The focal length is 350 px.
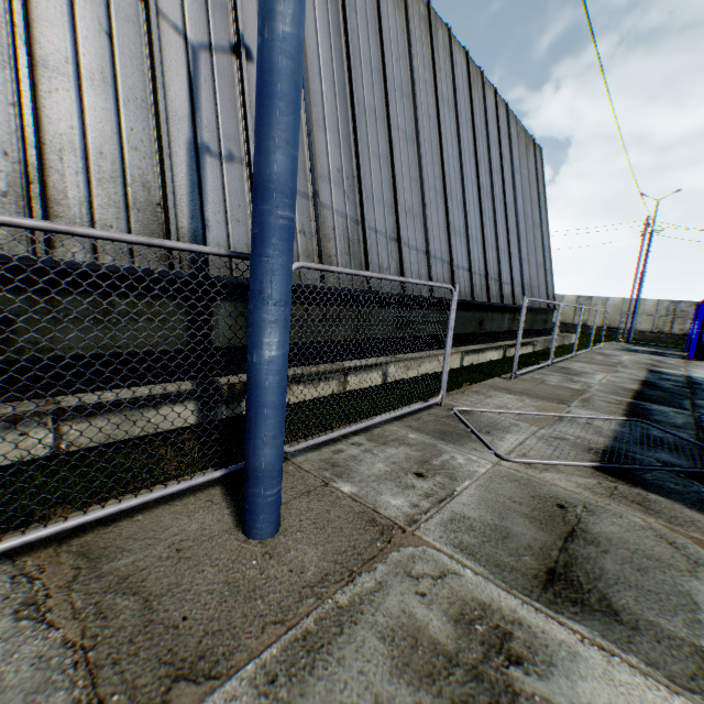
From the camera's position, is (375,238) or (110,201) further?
(375,238)

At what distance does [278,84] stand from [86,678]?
11.0ft

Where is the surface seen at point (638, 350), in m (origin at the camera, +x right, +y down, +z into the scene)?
(16.97, -0.10, 20.84)

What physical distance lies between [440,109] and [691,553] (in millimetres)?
13023

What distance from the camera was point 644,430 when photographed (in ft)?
19.5

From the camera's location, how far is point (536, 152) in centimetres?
1981

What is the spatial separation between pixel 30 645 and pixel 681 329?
134 feet

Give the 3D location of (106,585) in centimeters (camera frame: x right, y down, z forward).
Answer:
(-152, 145, 218)

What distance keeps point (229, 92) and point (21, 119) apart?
10.1 feet

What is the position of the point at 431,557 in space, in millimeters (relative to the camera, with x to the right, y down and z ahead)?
(599, 1540, 2643)

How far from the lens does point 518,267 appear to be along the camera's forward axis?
54.4ft

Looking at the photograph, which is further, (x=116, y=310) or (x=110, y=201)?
(x=110, y=201)

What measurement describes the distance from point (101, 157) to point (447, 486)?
5.76 meters

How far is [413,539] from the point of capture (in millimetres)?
2822

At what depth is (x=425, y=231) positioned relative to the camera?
10312 mm

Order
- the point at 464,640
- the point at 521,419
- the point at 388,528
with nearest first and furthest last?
the point at 464,640 < the point at 388,528 < the point at 521,419

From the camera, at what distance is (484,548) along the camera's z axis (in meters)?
2.79

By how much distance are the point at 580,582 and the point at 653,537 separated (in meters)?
1.18

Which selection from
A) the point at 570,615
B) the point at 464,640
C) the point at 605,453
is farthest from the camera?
the point at 605,453

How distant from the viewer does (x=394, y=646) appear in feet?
6.38

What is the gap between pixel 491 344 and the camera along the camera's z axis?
42.2 feet

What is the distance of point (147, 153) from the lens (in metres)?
4.89

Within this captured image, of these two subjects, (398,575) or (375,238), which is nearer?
(398,575)
